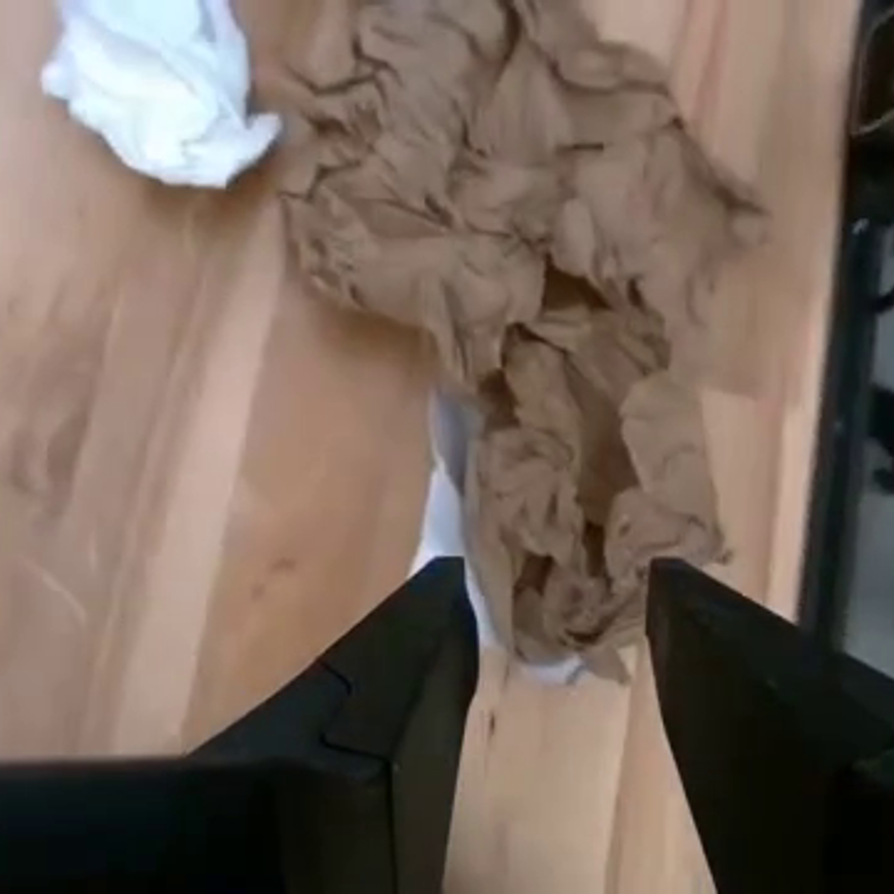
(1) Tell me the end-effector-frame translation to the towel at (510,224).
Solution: Left 0.5 centimetres, then up 3.8 centimetres, then forward 15.3 centimetres
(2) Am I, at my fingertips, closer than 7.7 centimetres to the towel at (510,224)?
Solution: No
